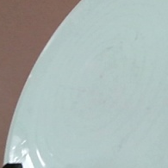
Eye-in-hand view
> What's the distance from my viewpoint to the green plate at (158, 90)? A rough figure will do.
130 mm.
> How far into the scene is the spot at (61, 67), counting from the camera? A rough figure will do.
I'd say 183 mm.
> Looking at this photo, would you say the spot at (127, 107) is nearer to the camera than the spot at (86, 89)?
Yep.
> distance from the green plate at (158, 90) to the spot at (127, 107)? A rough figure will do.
Just about 16 mm.
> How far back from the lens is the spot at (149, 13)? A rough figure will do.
It's about 148 mm away.
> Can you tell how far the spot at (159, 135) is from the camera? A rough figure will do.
About 123 mm from the camera.
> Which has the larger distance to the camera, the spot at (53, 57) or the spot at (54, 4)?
It would be the spot at (54, 4).
